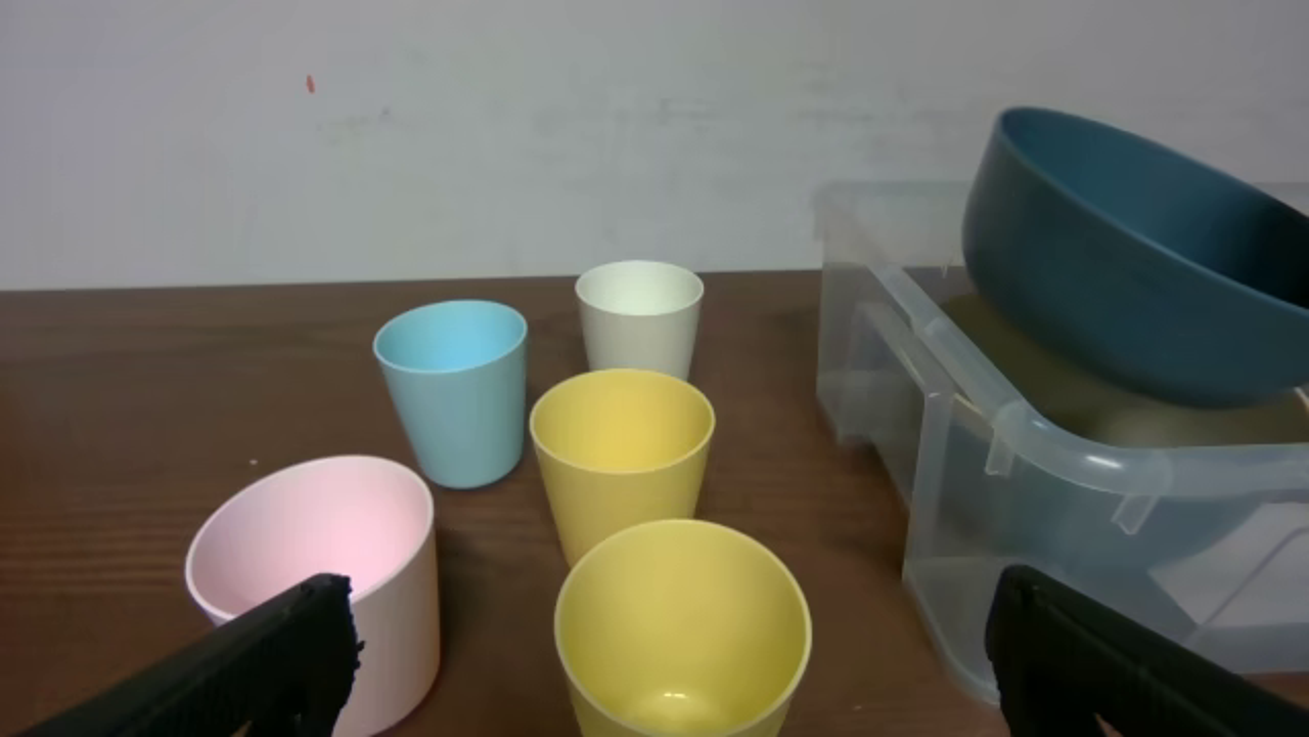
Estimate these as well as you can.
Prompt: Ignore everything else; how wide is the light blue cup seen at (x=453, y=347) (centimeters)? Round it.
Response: About 7 cm

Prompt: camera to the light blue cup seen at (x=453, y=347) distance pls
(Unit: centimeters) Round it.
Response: About 36 cm

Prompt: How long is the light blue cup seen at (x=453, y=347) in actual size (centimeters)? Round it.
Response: About 10 cm

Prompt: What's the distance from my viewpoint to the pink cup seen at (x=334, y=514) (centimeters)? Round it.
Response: About 26 cm

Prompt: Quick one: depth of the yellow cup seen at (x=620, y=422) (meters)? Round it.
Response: About 0.32 m

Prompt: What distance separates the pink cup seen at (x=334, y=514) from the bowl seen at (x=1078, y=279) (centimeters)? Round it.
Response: About 29 cm

